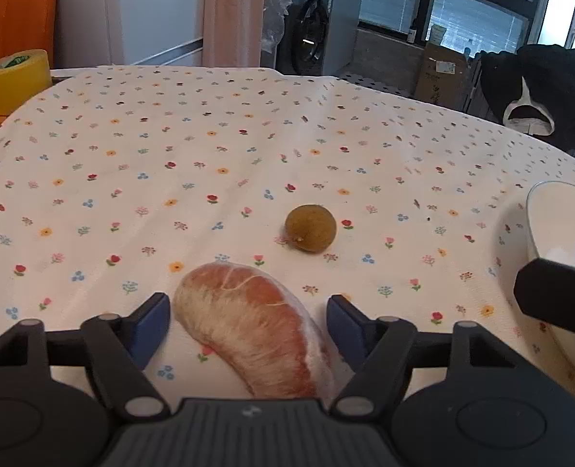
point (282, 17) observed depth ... 1.243 meters
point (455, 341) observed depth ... 0.085 meters
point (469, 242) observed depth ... 0.226 meters
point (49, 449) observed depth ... 0.041 meters
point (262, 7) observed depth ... 1.036 meters
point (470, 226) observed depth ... 0.237 meters
